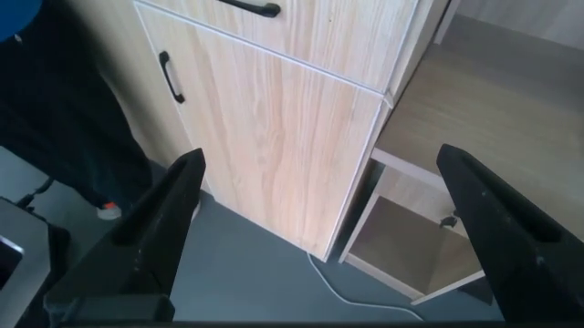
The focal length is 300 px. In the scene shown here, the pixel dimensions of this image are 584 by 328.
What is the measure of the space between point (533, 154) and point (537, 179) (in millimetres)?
46

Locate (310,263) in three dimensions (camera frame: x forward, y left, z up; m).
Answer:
(1.032, -0.063, -0.325)

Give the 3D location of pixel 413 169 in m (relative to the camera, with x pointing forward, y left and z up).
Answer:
(0.443, -0.180, 0.000)

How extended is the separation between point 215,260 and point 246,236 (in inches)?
5.17

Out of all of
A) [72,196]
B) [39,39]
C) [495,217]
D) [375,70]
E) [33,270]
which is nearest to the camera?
[495,217]

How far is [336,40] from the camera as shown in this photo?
33.7 centimetres

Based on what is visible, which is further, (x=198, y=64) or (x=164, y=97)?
(x=164, y=97)

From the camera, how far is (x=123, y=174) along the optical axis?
0.774 meters

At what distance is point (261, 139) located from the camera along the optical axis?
589mm

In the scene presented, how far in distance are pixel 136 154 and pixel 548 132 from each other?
2.913 ft

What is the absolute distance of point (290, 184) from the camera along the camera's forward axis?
2.204ft

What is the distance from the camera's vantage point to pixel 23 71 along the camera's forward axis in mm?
516

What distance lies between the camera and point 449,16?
21.68 inches

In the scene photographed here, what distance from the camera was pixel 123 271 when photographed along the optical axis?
0.236 feet

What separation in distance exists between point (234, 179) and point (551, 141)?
67.1cm

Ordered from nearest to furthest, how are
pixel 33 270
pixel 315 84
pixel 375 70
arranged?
pixel 375 70 → pixel 315 84 → pixel 33 270

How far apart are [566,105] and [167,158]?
1.004 meters

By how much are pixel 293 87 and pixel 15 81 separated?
50.1 cm

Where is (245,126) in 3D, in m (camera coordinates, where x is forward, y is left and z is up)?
(0.579, 0.090, 0.084)

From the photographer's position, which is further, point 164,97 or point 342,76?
point 164,97

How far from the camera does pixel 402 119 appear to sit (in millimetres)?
490

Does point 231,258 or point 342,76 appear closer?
point 342,76

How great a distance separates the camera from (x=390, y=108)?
39.2 cm
